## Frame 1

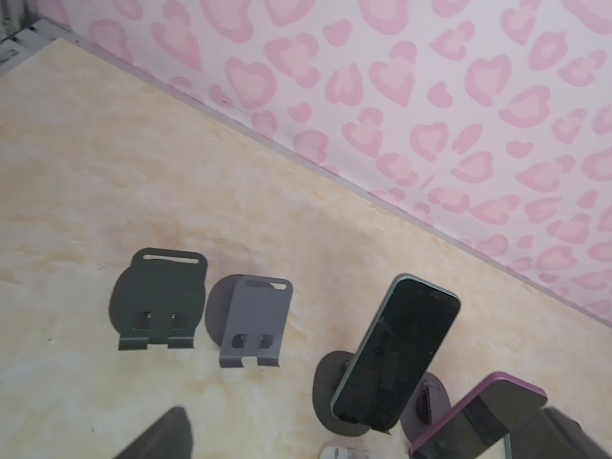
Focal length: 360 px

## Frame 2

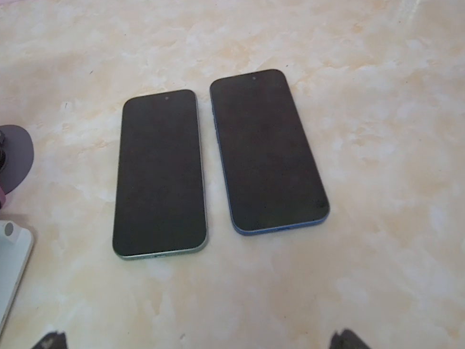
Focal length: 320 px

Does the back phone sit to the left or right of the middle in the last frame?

left

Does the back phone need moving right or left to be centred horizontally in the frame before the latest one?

left

